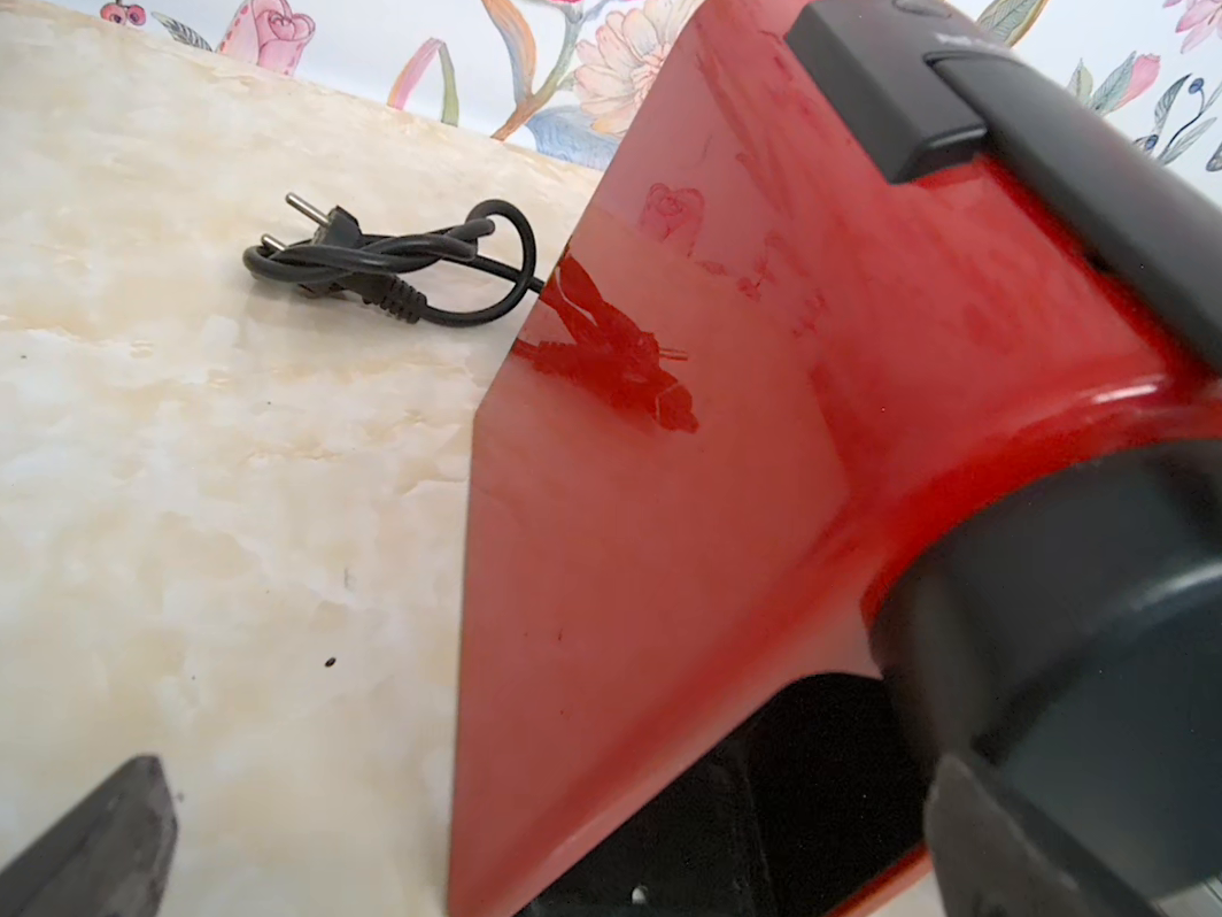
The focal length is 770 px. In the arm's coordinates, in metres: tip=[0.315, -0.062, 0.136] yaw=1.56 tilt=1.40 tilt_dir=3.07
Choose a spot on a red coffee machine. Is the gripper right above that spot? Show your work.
Red coffee machine: pixel (938, 449)
Going straight down, the gripper lands: below the image
Offset right in the image ~ 0.036 m
Offset up in the image ~ 0.028 m
Image right, in the arm's axes = (cos(yaw), sin(yaw)) = (cos(1.56), sin(1.56)) = (0.011, 1.000)
Image up, in the arm's axes = (-sin(yaw), cos(yaw)) = (-1.000, 0.011)
Move = offset right * image right + offset up * image up = 0.036 * (0.011, 1.000) + 0.028 * (-1.000, 0.011) = (-0.028, 0.036) m
New position = tip + move = (0.315, -0.062) + (-0.028, 0.036) = (0.287, -0.026) m
Distance to move = sqrt((-0.028)**2 + 0.036**2) = 0.046 m
Lined up (within 0.02 m)? 0.046 >= 0.02, so no
